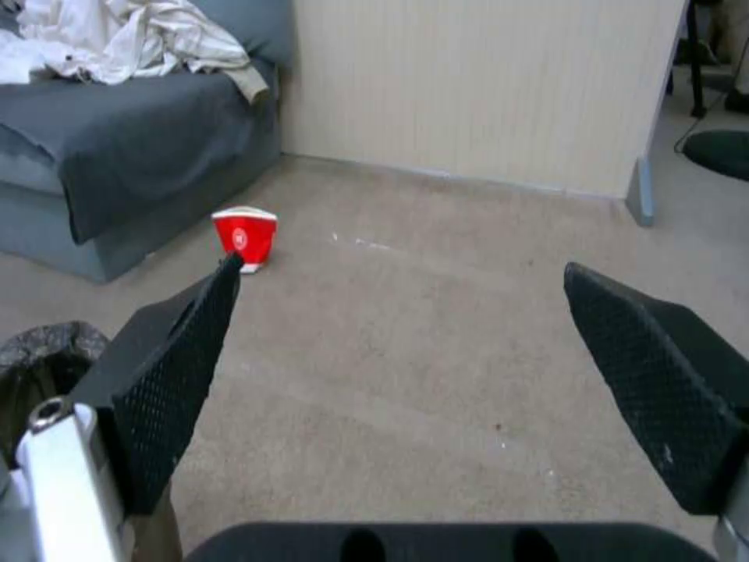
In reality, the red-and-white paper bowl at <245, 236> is 13.7 centimetres wide.
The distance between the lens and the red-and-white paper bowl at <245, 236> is 87.3 centimetres.
